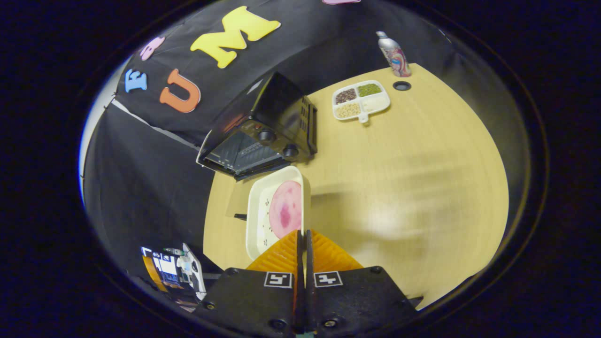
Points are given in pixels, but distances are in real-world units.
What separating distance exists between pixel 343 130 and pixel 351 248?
0.303 metres

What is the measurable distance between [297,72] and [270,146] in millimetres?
415

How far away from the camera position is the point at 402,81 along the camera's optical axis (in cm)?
27.9

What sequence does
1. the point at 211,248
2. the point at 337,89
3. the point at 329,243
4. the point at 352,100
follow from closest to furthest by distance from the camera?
1. the point at 329,243
2. the point at 352,100
3. the point at 337,89
4. the point at 211,248

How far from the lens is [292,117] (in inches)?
12.74

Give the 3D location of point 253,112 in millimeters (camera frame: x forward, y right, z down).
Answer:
(242, -86, -120)

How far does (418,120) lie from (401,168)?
137 mm

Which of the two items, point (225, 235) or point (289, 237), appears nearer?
point (289, 237)

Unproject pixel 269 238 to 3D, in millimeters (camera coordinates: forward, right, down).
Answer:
(193, -45, 107)

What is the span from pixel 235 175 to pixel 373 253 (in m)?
0.498

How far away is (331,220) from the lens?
0.281m

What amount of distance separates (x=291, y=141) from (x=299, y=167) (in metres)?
0.111

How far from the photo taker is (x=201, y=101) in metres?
0.589

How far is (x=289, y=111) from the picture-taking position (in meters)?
0.324

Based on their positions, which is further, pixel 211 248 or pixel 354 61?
pixel 211 248

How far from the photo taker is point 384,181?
0.247 m

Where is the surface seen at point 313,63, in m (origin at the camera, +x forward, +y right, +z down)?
(0.429, 0.046, -0.463)

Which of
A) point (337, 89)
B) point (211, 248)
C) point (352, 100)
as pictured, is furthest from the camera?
point (211, 248)

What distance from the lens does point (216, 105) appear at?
0.630m

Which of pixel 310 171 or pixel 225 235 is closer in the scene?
pixel 310 171

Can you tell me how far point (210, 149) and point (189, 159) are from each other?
72.1 cm

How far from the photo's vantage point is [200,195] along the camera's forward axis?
1.106m

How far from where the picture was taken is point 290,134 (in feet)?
0.997
